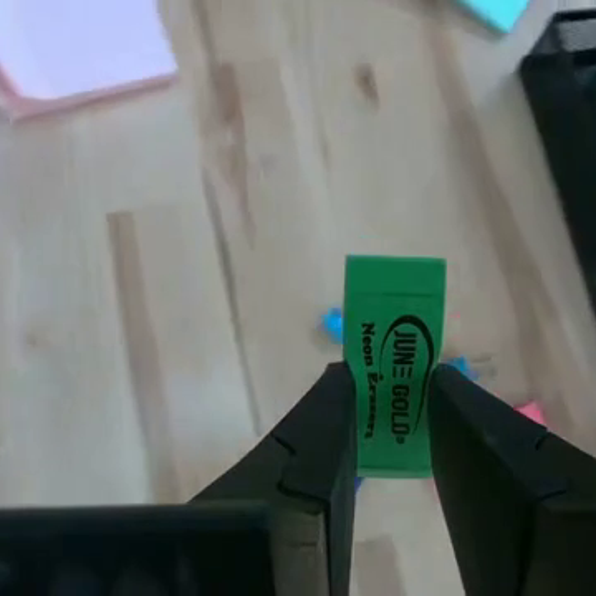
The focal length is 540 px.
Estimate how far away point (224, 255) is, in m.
0.229
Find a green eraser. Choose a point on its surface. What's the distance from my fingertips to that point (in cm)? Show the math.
Where the fingertips would meet: at (405, 386), depth ~ 10.9 cm
Green eraser: at (396, 287), depth ~ 10.1 cm
Forward = object depth - fingertip depth = 10.1 - 10.9 = -0.8 cm
Right of the fingertips ~ -0.3 cm
Down from the fingertips ~ -2.0 cm
Distance = sqrt(forward**2 + right**2 + down**2) = sqrt((-0.8)**2 + (-0.3)**2 + (-2.0)**2) = 2.2 cm
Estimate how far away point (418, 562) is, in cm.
21.2
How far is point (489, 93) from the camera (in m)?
0.264
